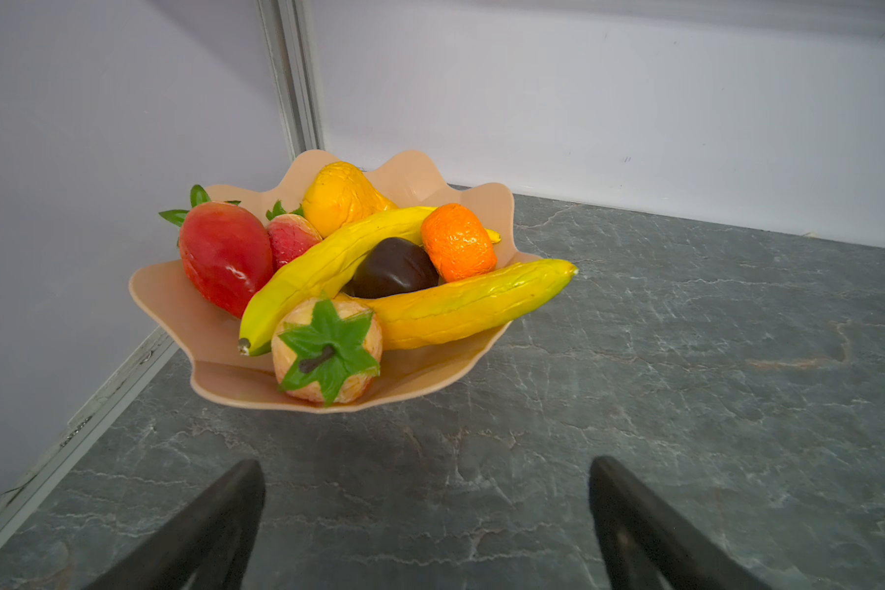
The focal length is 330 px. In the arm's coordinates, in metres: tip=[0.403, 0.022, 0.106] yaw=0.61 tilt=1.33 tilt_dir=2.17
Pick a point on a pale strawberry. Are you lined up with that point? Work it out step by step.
Pale strawberry: pixel (326, 353)
Going straight down, the gripper lands at: (409, 564)
Error right in the image: about -0.035 m
Error up in the image: about 0.045 m
Image right, in the arm's axes = (cos(yaw), sin(yaw)) = (cos(0.61), sin(0.61)) = (0.820, 0.573)
Image up, in the arm's axes = (-sin(yaw), cos(yaw)) = (-0.573, 0.820)
Move = error right * image right + error up * image up = -0.035 * (0.820, 0.573) + 0.045 * (-0.573, 0.820) = (-0.054, 0.017) m
Target = tip + move = (0.403, 0.022) + (-0.054, 0.017) = (0.349, 0.039) m
Length of the move = sqrt((-0.054)^2 + 0.017^2) = 0.057 m
Lined up (within 0.02 m)? 0.057 >= 0.02, so no
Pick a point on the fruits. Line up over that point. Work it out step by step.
Fruits: pixel (349, 266)
Going straight down, the gripper lands at: (409, 564)
Error right in the image: about -0.043 m
Error up in the image: about 0.141 m
Image right, in the arm's axes = (cos(yaw), sin(yaw)) = (cos(0.61), sin(0.61)) = (0.820, 0.573)
Image up, in the arm's axes = (-sin(yaw), cos(yaw)) = (-0.573, 0.820)
Move = error right * image right + error up * image up = -0.043 * (0.820, 0.573) + 0.141 * (-0.573, 0.820) = (-0.116, 0.091) m
Target = tip + move = (0.403, 0.022) + (-0.116, 0.091) = (0.287, 0.113) m
Length of the move = sqrt((-0.116)^2 + 0.091^2) = 0.147 m
Lined up to begin with (within 0.02 m)? 0.147 >= 0.02, so no
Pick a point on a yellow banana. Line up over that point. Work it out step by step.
Yellow banana: pixel (467, 302)
Going straight down, the gripper lands at: (409, 564)
Error right in the image: about 0.028 m
Error up in the image: about 0.088 m
Image right, in the arm's axes = (cos(yaw), sin(yaw)) = (cos(0.61), sin(0.61)) = (0.820, 0.573)
Image up, in the arm's axes = (-sin(yaw), cos(yaw)) = (-0.573, 0.820)
Move = error right * image right + error up * image up = 0.028 * (0.820, 0.573) + 0.088 * (-0.573, 0.820) = (-0.027, 0.088) m
Target = tip + move = (0.403, 0.022) + (-0.027, 0.088) = (0.376, 0.110) m
Length of the move = sqrt((-0.027)^2 + 0.088^2) = 0.092 m
Lined up to begin with (within 0.02 m)? 0.092 >= 0.02, so no
